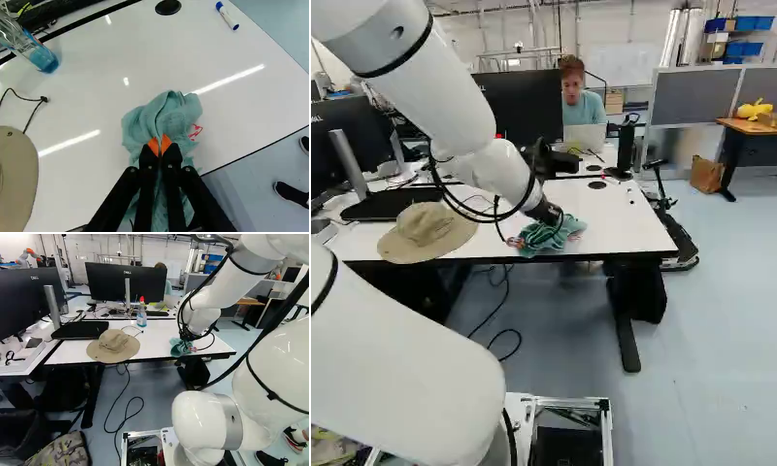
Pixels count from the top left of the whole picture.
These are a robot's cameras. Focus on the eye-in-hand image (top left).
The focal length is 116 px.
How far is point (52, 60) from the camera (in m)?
0.337
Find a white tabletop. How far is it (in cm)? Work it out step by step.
Location: (97, 101)
Edge pixels: (34, 145), (276, 43)
Size in pixels = sqrt((276 - 34)^2 + (145 - 43)^2) = 263 px
True size ≈ 67.7 cm
Distance from the camera = focal length * true size / size in pixels = 116 * 67.7 / 263 = 29.9 cm
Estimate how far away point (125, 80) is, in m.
0.313
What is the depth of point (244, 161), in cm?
90.8
